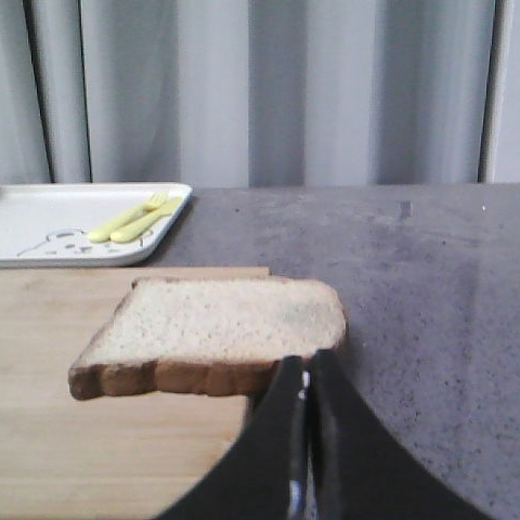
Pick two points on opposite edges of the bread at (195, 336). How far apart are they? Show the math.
True size ~ 13.7 cm
Opposite edges: (92, 339), (345, 332)
Size in the image = sqrt((345 - 92)**2 + (339 - 332)**2) = 253 px
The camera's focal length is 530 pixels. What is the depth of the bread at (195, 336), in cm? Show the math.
Distance from the camera = focal length * true size / size in the image = 530 * 13.7 / 253 = 28.7 cm
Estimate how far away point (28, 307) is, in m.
0.36
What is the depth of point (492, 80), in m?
0.72
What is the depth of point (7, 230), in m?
0.56
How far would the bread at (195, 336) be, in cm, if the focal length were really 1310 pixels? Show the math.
Distance from the camera = focal length * true size / size in the image = 1310 * 13.7 / 253 = 70.9 cm
